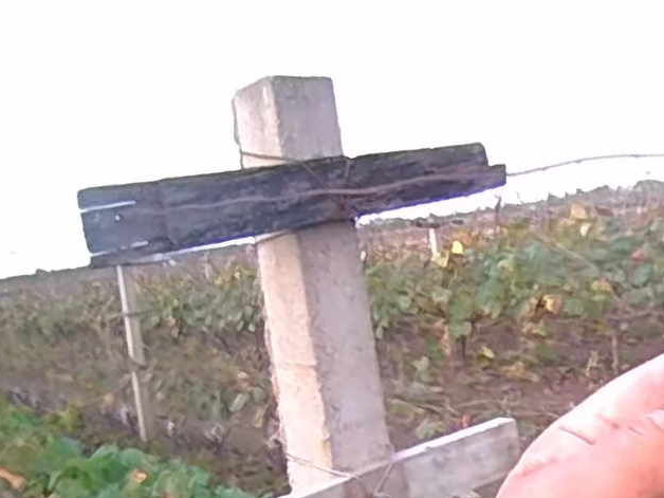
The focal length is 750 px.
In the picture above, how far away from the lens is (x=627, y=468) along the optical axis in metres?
0.205

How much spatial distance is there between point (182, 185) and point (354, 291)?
0.290 m

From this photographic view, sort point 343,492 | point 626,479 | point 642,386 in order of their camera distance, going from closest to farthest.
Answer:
point 626,479, point 642,386, point 343,492

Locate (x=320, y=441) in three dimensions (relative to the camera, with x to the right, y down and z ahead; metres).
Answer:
(-0.014, 0.237, 0.922)

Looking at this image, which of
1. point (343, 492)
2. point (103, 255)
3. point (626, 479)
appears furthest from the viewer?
point (343, 492)

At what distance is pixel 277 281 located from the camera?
0.950m

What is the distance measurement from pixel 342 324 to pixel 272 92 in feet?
0.965

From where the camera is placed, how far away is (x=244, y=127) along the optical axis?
913 millimetres

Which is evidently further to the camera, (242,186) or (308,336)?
(308,336)

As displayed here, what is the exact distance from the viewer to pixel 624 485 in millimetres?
203

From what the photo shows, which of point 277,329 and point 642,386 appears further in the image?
point 277,329

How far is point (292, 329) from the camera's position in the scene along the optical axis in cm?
93.5

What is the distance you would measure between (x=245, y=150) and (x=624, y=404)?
72.5 centimetres

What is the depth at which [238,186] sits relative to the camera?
799 mm

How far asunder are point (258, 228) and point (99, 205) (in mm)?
185

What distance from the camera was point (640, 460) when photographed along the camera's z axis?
206 mm

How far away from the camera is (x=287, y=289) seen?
93.4 cm

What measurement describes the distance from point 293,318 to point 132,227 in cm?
24.7

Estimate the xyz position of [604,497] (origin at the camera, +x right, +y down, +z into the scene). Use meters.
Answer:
(0.075, 0.068, 0.202)

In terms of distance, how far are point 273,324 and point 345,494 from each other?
229 mm

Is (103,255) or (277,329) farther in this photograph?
(277,329)

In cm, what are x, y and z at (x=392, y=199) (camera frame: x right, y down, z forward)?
(7.7, -6.3, 94.8)

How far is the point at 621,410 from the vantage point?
23.0 cm
